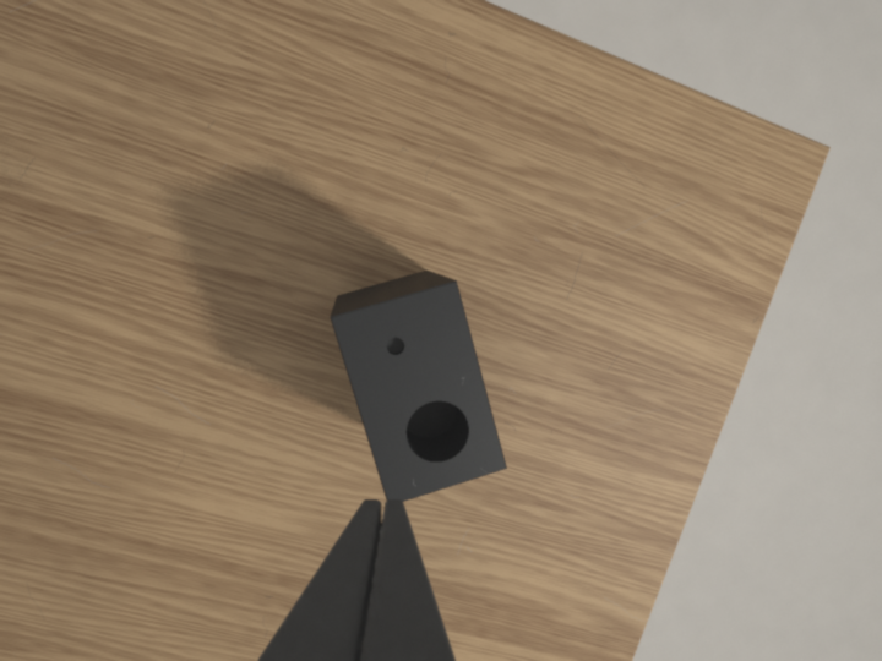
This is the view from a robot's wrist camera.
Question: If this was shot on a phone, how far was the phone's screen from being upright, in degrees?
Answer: 79°

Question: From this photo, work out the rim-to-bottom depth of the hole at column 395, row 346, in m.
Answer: 0.004 meters

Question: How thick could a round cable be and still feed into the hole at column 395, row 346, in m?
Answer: 0.005 meters

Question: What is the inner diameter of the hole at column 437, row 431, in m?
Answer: 0.020 meters

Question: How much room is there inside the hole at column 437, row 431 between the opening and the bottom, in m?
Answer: 0.025 meters

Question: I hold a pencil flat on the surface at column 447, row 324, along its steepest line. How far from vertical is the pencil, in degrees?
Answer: 90°

